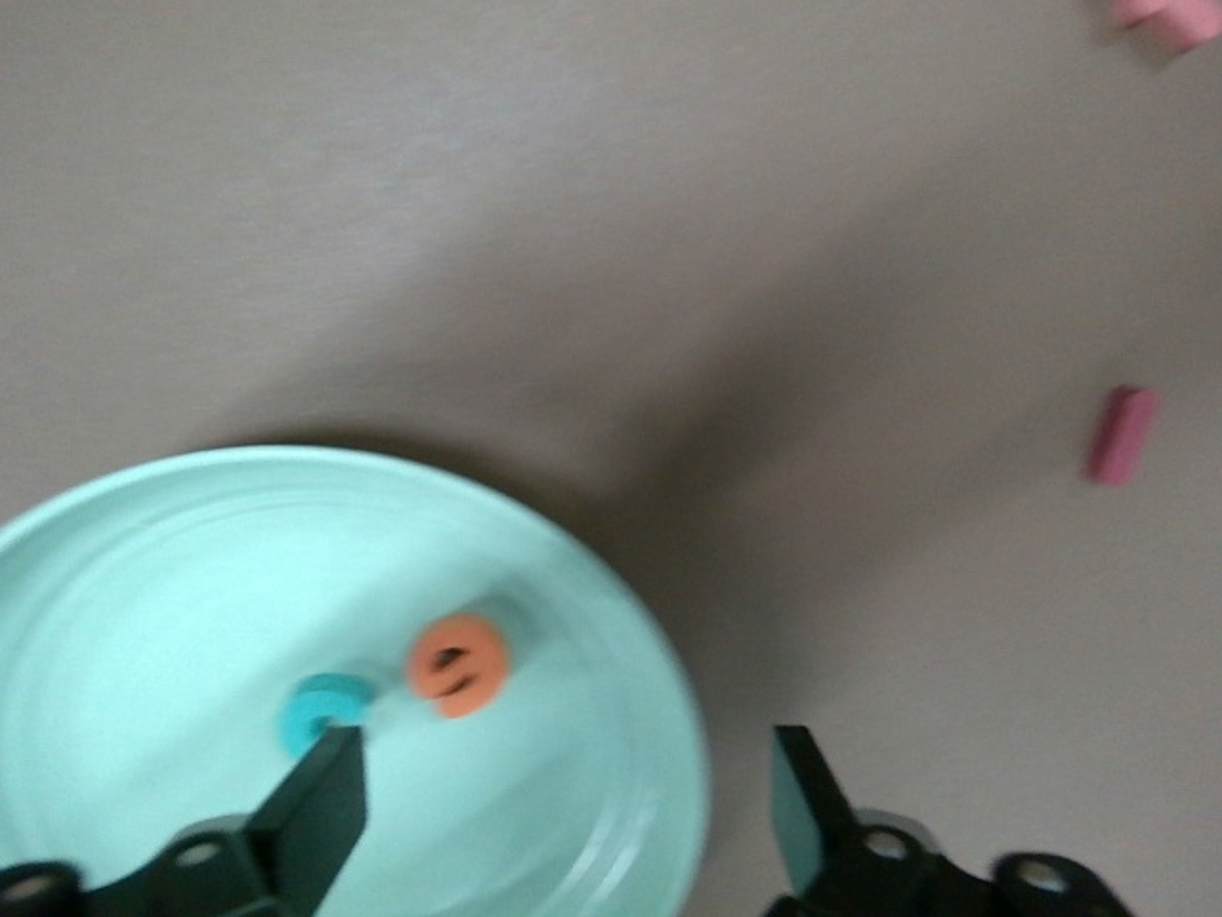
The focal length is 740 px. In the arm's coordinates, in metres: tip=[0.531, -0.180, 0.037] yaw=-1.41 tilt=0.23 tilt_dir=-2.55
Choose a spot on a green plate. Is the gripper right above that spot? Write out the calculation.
Green plate: pixel (176, 591)
Where the gripper would land: (565, 667)
Offset right in the image ≈ -0.095 m
Offset up in the image ≈ 0.028 m
Image right, in the arm's axes = (cos(yaw), sin(yaw)) = (cos(-1.41), sin(-1.41)) = (0.160, -0.987)
Image up, in the arm's axes = (-sin(yaw), cos(yaw)) = (0.987, 0.160)
Move = offset right · image right + offset up · image up = -0.095 · (0.160, -0.987) + 0.028 · (0.987, 0.160) = (0.012, 0.098) m
Goal = tip + move = (0.531, -0.180) + (0.012, 0.098) = (0.543, -0.082) m
Length of the move = √(0.012² + 0.098²) = 0.099 m
Lined up (within 0.02 m)? 0.099 ≥ 0.02, so no
